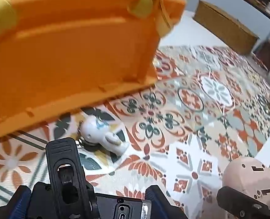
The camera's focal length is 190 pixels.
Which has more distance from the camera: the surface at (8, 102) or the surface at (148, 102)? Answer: the surface at (148, 102)
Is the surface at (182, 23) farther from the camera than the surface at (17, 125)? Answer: yes
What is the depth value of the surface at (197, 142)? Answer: roughly 25.2 cm
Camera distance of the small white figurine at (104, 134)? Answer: roughly 18.2 cm
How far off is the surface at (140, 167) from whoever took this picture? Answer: roughly 20.1 cm
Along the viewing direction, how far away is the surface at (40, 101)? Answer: roughly 18.9 cm
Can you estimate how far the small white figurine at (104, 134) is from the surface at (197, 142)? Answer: roughly 13.8 cm
